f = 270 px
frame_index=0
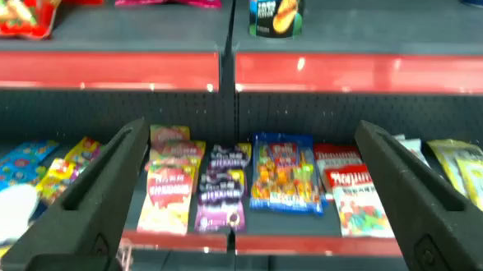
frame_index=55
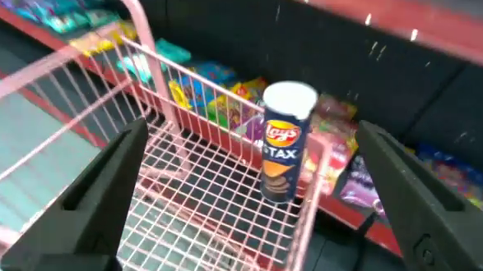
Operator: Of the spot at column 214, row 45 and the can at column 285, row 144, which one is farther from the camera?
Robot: The spot at column 214, row 45.
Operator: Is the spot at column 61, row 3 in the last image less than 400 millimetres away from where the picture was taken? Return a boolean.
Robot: False
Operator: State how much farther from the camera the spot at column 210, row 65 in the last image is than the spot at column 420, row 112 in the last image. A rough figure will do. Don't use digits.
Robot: Two hundred seven millimetres.
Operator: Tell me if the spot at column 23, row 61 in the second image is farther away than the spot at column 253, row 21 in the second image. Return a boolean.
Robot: True
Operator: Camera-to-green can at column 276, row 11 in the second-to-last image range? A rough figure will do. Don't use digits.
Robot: Two hundred ninety millimetres.
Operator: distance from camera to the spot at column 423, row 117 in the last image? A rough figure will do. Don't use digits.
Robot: Six hundred ninety-five millimetres.
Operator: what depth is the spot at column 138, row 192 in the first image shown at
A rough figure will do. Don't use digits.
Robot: Six hundred thirty-two millimetres.
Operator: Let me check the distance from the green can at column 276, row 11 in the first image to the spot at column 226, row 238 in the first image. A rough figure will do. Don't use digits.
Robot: Four hundred fifty millimetres.
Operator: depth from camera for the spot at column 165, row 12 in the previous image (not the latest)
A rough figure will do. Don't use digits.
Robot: Three hundred ninety-four millimetres.
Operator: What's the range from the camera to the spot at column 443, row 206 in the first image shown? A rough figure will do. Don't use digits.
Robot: Eighty millimetres.
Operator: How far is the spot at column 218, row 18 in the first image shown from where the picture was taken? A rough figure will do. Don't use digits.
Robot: Three hundred sixty-eight millimetres.
